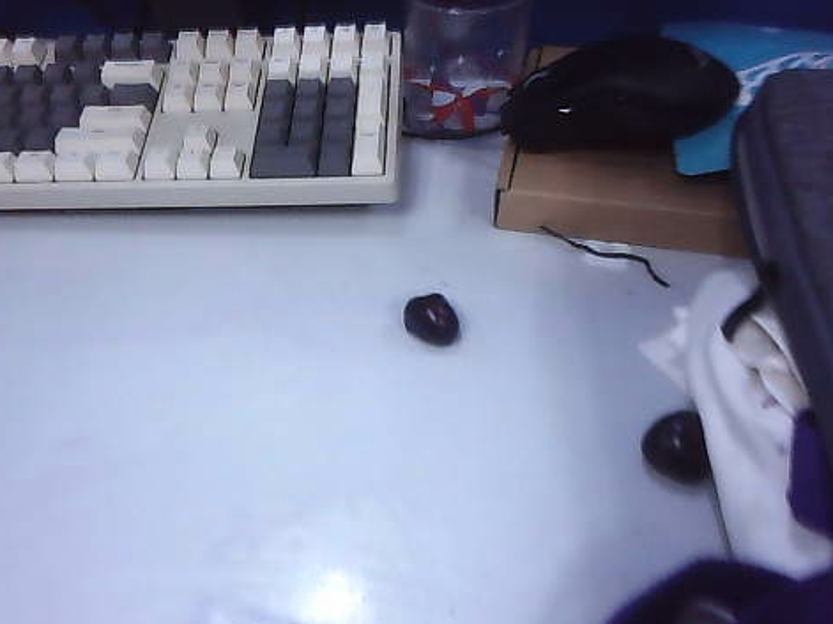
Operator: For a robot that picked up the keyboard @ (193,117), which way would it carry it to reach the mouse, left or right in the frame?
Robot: right
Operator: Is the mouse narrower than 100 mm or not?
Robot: yes
